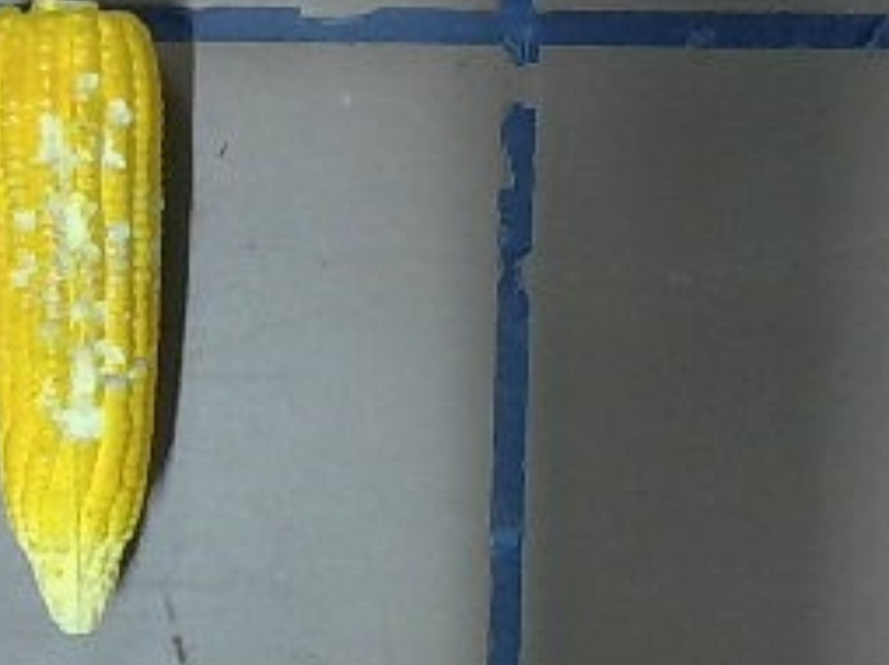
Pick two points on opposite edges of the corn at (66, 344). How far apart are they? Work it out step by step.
Actual size ≈ 18.2 cm
Edges: (66, 1), (66, 628)
Apparent size = 628 − 1 = 627 px
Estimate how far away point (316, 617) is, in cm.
51.9
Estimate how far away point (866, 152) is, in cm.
48.2
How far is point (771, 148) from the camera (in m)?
0.481
